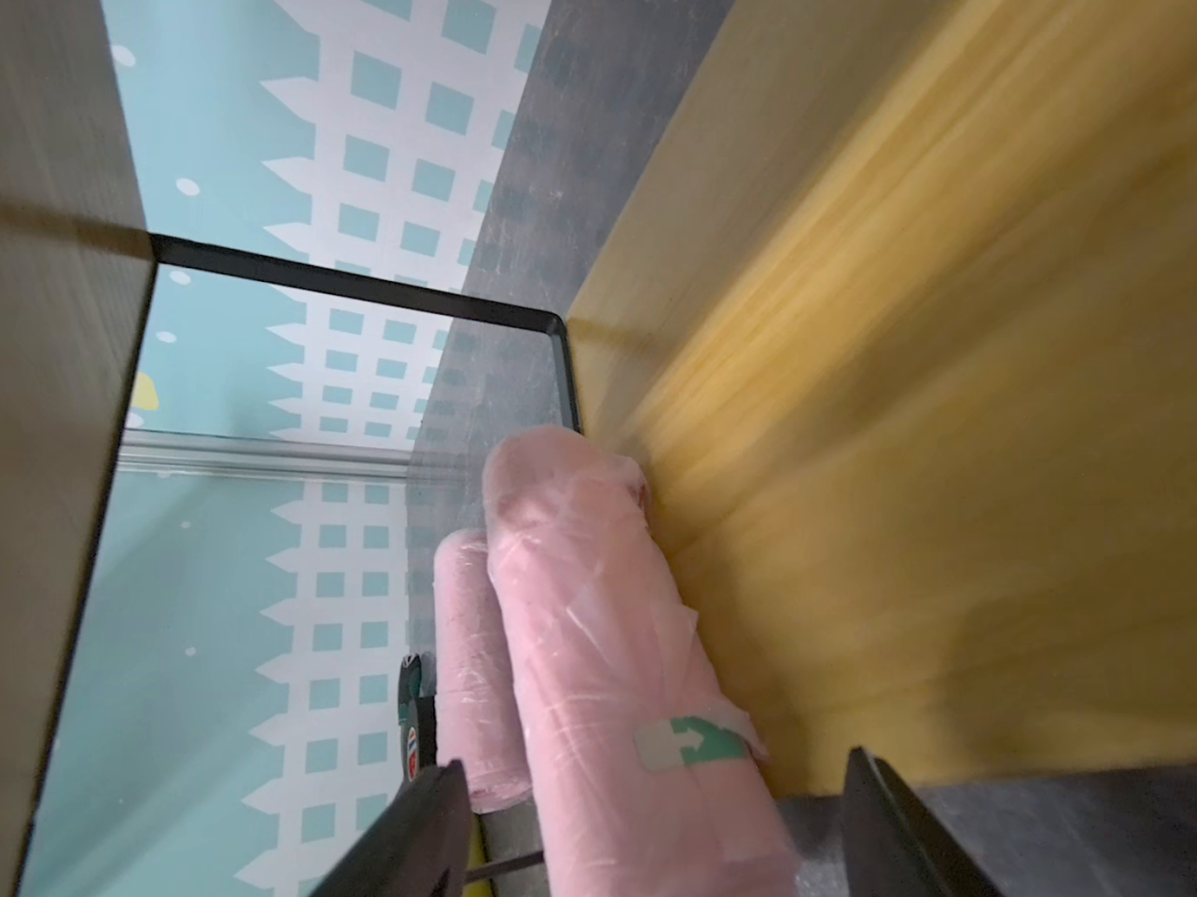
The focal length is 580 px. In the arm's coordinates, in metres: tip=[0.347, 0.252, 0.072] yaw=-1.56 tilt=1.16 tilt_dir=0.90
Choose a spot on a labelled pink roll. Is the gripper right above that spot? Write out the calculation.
Labelled pink roll: pixel (668, 846)
Spot straight below the gripper: (868, 767)
Gap right in the image ~ -0.018 m
Gap up in the image ~ -0.014 m
Image right, in the arm's axes = (cos(yaw), sin(yaw)) = (cos(-1.56), sin(-1.56)) = (0.011, -1.000)
Image up, in the arm's axes = (-sin(yaw), cos(yaw)) = (1.000, 0.011)
Move = gap right * image right + gap up * image up = -0.018 * (0.011, -1.000) + (-0.014) * (1.000, 0.011) = (-0.014, 0.018) m
New position = tip + move = (0.347, 0.252) + (-0.014, 0.018) = (0.333, 0.270) m
Length of the move = sqrt((-0.014)**2 + 0.018**2) = 0.023 m
Lined up (within 0.02 m)? 0.023 >= 0.02, so no
